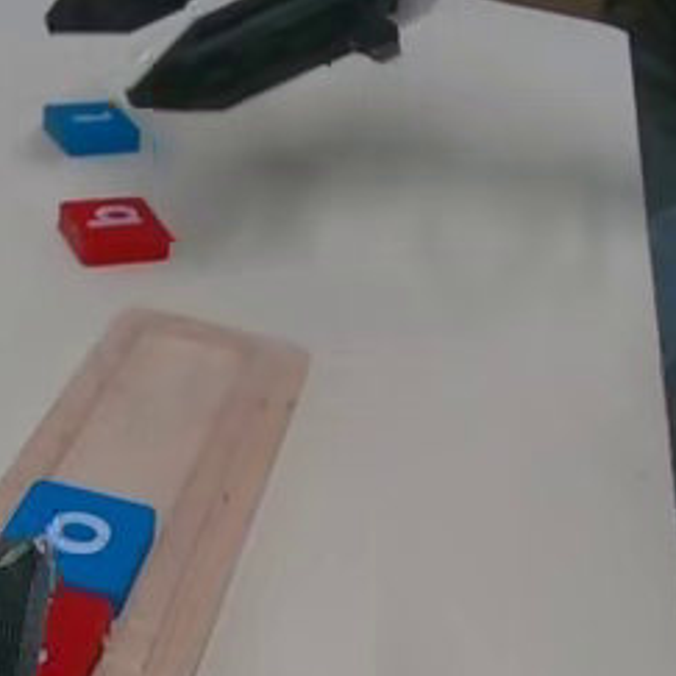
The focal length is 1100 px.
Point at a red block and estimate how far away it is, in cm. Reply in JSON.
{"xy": [104, 229], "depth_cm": 32.7}
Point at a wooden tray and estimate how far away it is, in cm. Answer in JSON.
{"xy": [173, 415], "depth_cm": 27.1}
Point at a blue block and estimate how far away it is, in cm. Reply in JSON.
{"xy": [98, 532], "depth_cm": 22.2}
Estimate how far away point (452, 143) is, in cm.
44.0
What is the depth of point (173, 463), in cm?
25.6
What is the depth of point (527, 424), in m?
0.298
